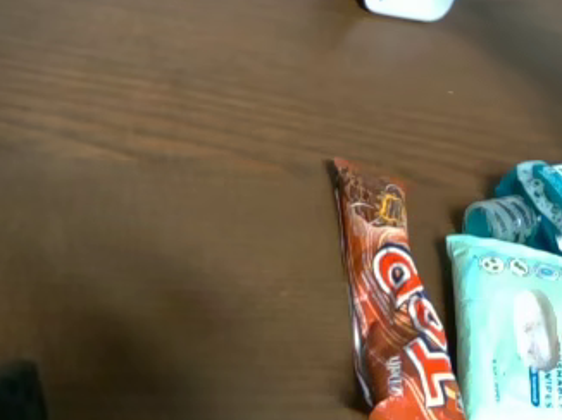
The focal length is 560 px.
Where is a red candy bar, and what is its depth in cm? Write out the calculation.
Pixel: (400, 343)
Endpoints: (354, 322), (429, 302)
Apparent span = √((429 - 354)² + (322 - 302)²) = 78 px
Physical span ≈ 4.0 cm
Distance = focal length × physical span / apparent span = 560 × 4.0 / 78 = 28.7 cm
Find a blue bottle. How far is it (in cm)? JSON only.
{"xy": [545, 212], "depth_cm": 34.3}
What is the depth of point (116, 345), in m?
0.25
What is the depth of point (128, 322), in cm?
25.9
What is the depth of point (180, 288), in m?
0.28
